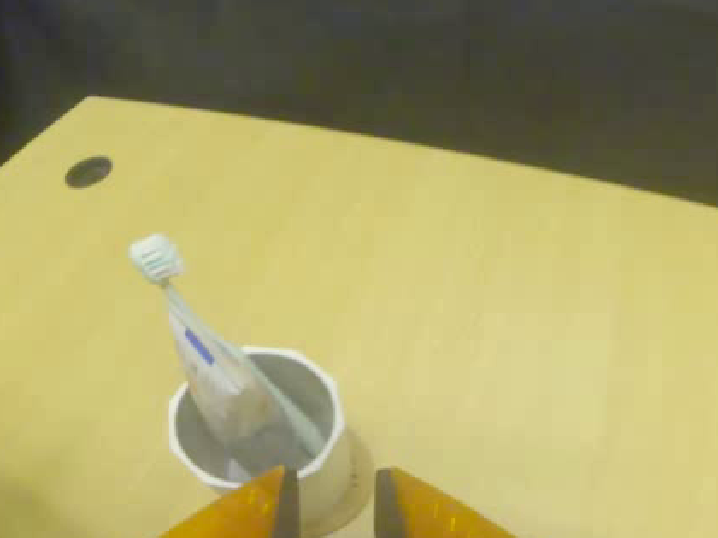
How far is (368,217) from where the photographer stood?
47.9cm

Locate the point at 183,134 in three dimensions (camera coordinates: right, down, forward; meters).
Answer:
(-0.196, -0.175, 0.600)

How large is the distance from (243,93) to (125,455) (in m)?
0.535

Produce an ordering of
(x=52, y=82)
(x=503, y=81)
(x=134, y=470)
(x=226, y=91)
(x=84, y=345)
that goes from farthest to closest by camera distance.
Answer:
(x=52, y=82)
(x=226, y=91)
(x=503, y=81)
(x=84, y=345)
(x=134, y=470)

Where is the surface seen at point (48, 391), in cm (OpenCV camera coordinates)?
(-22.1, 10.1, 35.1)

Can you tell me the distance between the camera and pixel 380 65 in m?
0.560

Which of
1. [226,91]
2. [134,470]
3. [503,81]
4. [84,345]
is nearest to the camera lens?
[134,470]

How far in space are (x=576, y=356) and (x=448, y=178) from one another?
234 mm

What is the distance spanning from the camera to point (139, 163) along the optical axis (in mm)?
562

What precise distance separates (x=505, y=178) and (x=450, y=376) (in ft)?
0.802

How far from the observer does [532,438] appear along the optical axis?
32.0 centimetres

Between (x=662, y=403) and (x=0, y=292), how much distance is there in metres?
0.531

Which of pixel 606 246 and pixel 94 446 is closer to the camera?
pixel 94 446

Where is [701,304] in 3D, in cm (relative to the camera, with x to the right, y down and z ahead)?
(26.6, 3.0, 37.8)

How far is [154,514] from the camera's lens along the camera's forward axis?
284 millimetres

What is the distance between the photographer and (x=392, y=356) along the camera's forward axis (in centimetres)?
37.4

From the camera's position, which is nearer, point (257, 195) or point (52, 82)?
point (257, 195)

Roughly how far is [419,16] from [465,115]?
4.86 inches

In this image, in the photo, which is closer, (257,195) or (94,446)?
(94,446)

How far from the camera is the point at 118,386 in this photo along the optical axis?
35.4 centimetres

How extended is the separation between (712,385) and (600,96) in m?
0.304

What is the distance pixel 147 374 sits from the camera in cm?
36.1

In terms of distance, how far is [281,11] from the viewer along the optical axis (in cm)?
57.1
